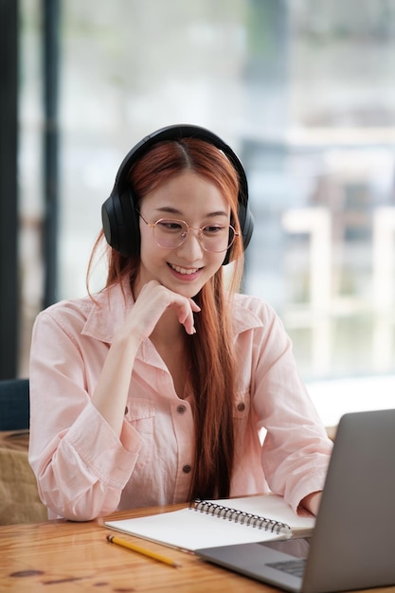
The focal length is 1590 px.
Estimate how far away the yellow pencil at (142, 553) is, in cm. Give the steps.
Edges: (106, 536), (179, 566)
Physical size parallel to the image plane ~ 9.3 cm
Apparent size = sqrt((179 - 106)**2 + (566 - 536)**2) = 79 px
Distance from the camera = focal length * physical size / apparent size = 1590 * 9.3 / 79 = 187.2 cm
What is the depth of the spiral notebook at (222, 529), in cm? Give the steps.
Edges: (105, 526), (314, 519)
Physical size parallel to the image plane ~ 26.1 cm
Apparent size = sqrt((314 - 105)**2 + (526 - 519)**2) = 209 px
Distance from the camera = focal length * physical size / apparent size = 1590 * 26.1 / 209 = 198.6 cm
